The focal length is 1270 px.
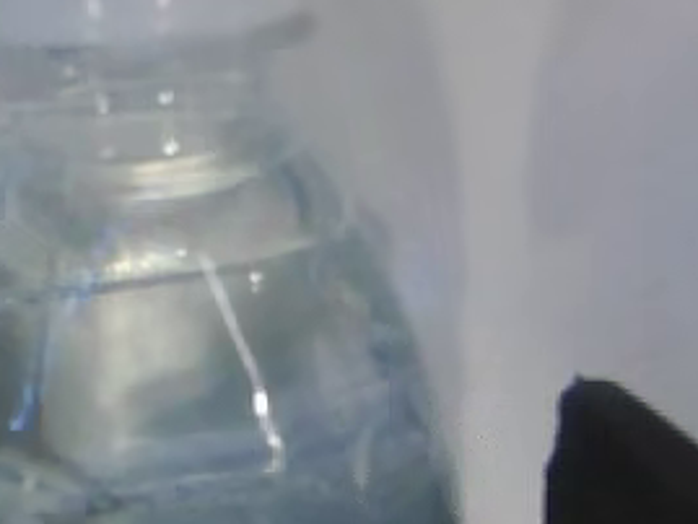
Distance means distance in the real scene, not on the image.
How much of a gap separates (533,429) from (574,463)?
4.2 centimetres

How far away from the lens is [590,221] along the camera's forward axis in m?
0.151

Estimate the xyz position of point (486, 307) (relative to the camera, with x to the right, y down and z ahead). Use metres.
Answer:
(0.016, 0.005, 0.153)

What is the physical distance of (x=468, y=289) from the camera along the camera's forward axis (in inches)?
5.99

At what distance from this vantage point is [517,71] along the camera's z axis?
0.143 metres

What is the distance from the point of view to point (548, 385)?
0.158 metres

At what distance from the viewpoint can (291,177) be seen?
0.143 m

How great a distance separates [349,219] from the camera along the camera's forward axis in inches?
5.77

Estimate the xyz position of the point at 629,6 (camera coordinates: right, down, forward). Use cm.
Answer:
(3.0, -2.8, 14.1)

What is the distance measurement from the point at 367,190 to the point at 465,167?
11mm

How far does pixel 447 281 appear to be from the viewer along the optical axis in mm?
151

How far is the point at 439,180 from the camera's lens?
0.146 metres

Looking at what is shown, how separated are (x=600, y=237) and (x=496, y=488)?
34 millimetres

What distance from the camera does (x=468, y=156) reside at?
0.146m

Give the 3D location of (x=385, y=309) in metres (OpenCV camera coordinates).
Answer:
(0.004, 0.005, 0.151)
